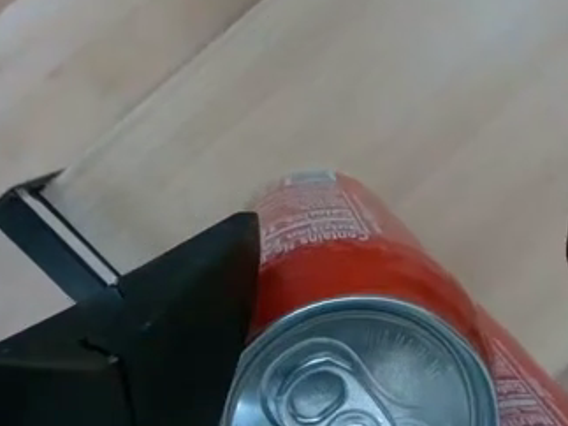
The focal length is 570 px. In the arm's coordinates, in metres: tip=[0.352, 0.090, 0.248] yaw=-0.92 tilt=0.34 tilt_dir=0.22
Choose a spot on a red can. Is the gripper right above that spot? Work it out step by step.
Red can: pixel (342, 250)
Going straight down, the gripper lands at: (352, 179)
Gap right in the image ≈ -0.014 m
Gap up in the image ≈ -0.004 m
Image right, in the arm's axes = (cos(yaw), sin(yaw)) = (cos(-0.92), sin(-0.92)) = (0.606, -0.796)
Image up, in the arm's axes = (-sin(yaw), cos(yaw)) = (0.796, 0.606)
Move = gap right × image right + gap up × image up = -0.014 × (0.606, -0.796) + (-0.004) × (0.796, 0.606) = (-0.012, 0.009) m
Goal = tip + move = (0.352, 0.090) + (-0.012, 0.009) = (0.340, 0.099) m
Distance to move = √((-0.012)² + 0.009²) = 0.015 m
Lined up (within 0.02 m)? 0.015 < 0.02, so yes
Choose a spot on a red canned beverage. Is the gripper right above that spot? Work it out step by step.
Red canned beverage: pixel (385, 370)
Going straight down, the gripper lands at: (352, 179)
Gap right in the image ≈ -0.008 m (measured parallel to the ground, though from here the point appears right of the landing spot)
Gap up in the image ≈ -0.022 m
Image right, in the arm's axes = (cos(yaw), sin(yaw)) = (cos(-0.92), sin(-0.92)) = (0.606, -0.796)
Image up, in the arm's axes = (-sin(yaw), cos(yaw)) = (0.796, 0.606)
Move = gap right × image right + gap up × image up = -0.008 × (0.606, -0.796) + (-0.022) × (0.796, 0.606) = (-0.022, -0.007) m
Goal = tip + move = (0.352, 0.090) + (-0.022, -0.007) = (0.330, 0.083) m
Distance to move = √((-0.022)² + (-0.007)²) = 0.023 m
Lined up (within 0.02 m)? 0.023 ≥ 0.02, so no
